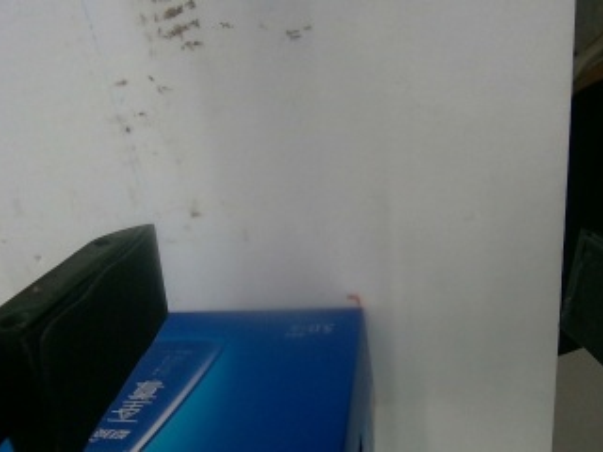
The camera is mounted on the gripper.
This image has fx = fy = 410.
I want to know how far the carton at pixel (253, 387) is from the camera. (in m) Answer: 0.239m
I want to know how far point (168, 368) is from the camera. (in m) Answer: 0.268m
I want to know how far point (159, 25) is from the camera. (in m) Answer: 0.270m
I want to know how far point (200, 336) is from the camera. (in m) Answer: 0.302m
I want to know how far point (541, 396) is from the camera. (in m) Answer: 0.305m
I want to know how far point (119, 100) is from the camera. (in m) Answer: 0.293m
